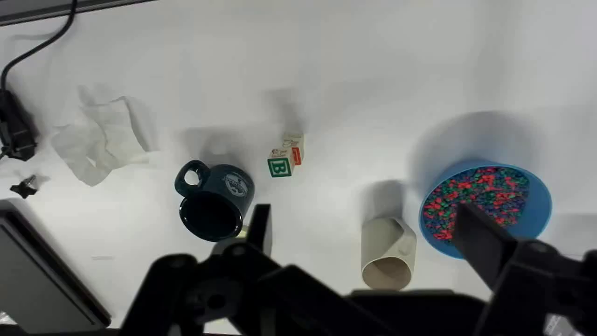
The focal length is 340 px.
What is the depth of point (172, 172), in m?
0.64
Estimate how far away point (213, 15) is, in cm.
46.8
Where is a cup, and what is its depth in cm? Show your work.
Position in the image: (216, 202)
Edges: (198, 236), (222, 164)
Apparent size = sqrt((222 - 198)^2 + (236 - 164)^2) = 76 px
True size: about 12.5 cm
Depth = focal length * true size / apparent size = 340 * 12.5 / 76 = 55.9 cm
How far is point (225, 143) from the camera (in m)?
0.58
